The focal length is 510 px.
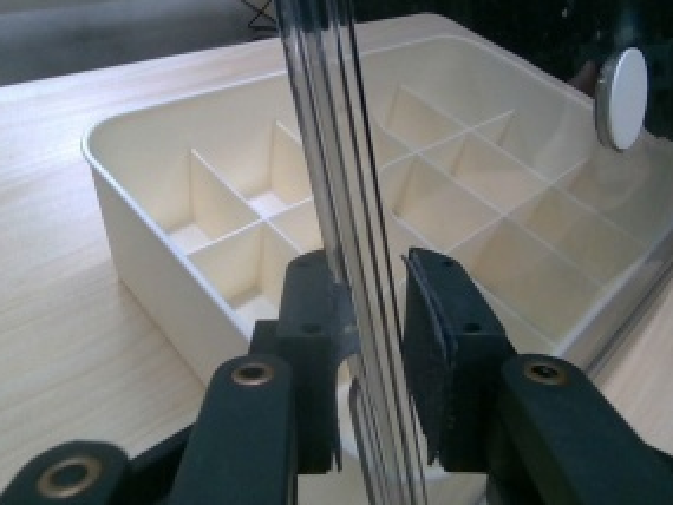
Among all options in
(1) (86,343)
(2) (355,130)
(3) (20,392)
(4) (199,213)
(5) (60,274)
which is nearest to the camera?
(2) (355,130)

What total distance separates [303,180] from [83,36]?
172.8 centimetres

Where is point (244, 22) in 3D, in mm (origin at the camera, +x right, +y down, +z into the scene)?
(-364, -907, 2017)

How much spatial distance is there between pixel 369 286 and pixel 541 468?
38mm

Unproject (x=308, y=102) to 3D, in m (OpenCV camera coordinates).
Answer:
(-0.004, -0.022, 0.074)

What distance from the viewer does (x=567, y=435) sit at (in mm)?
62

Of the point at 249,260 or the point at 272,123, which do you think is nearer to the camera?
the point at 249,260

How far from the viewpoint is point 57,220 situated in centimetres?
27.4

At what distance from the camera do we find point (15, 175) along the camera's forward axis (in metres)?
0.29

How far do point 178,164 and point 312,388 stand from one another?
0.21 m

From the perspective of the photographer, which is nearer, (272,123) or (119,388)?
(119,388)

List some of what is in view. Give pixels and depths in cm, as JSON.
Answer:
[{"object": "tray", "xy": [152, 246], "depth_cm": 19.7}]

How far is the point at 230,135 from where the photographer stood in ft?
0.91

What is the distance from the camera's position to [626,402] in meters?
0.27

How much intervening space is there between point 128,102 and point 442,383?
0.35 metres

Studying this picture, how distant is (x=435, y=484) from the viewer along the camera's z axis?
0.11 meters

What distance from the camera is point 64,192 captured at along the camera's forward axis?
28.9 cm

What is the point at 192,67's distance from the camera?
1.379ft
